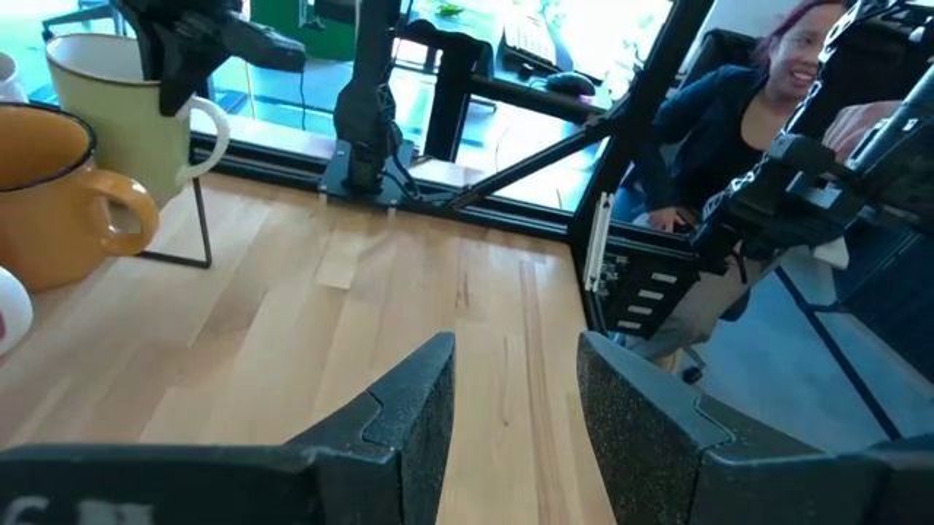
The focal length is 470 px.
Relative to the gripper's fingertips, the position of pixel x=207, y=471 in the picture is lower.
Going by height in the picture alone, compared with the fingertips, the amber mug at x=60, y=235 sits higher.
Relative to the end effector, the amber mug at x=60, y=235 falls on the left.
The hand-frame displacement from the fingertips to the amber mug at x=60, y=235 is 30.0 cm to the left, 3.6 cm down and 21.9 cm forward.
